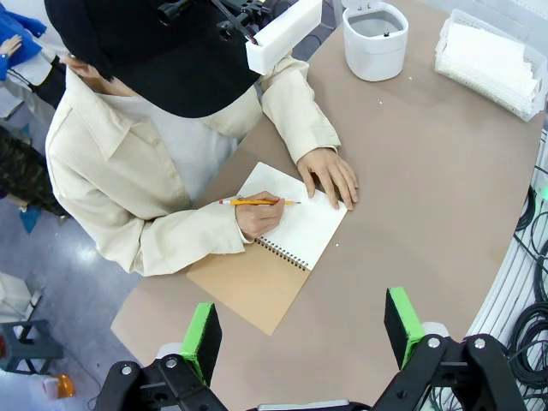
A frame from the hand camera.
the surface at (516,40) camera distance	52.9 cm.
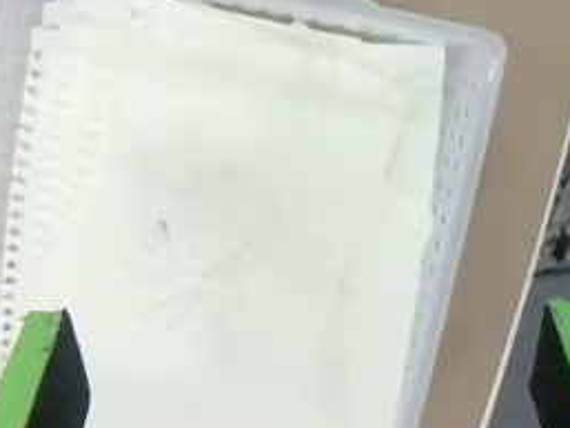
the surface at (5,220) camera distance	36.6 cm.
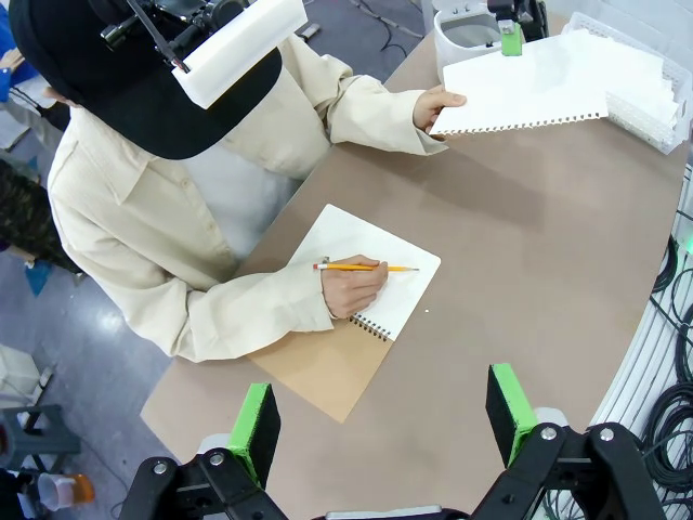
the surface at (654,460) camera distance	48.9 cm.
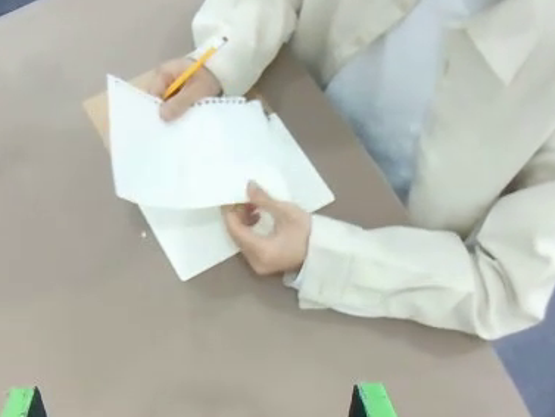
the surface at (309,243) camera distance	53.5 cm.
